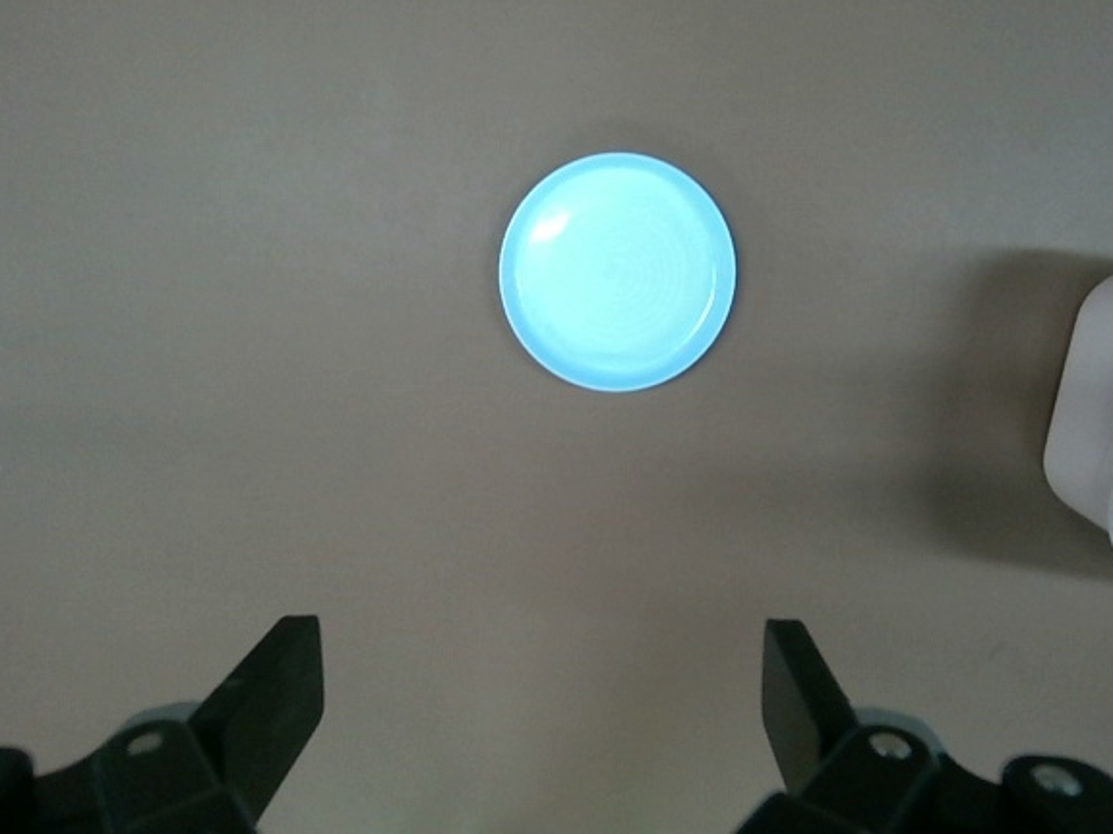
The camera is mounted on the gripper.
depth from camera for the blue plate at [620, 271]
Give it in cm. 60.0 cm.
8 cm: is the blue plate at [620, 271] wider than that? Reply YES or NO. YES.
